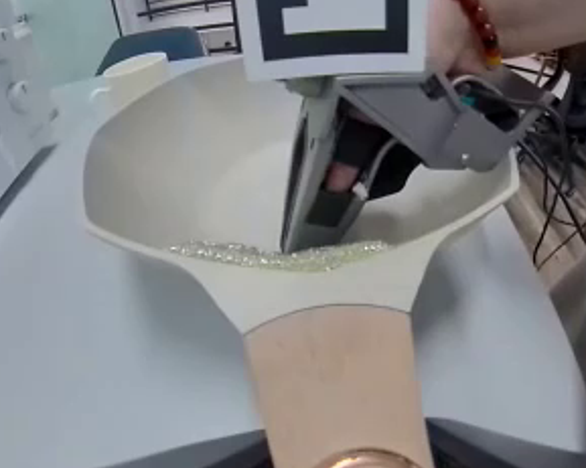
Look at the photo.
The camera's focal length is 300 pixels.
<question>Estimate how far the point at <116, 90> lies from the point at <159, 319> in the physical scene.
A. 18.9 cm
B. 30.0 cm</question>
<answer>B.</answer>
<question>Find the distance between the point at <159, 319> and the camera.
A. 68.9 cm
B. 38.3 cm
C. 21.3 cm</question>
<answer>C.</answer>
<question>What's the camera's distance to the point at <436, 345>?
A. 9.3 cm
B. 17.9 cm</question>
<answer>B.</answer>
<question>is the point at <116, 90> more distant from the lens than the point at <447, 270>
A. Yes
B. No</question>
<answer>A.</answer>
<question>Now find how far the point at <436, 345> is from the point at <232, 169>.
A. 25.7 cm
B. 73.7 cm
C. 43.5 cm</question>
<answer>A.</answer>
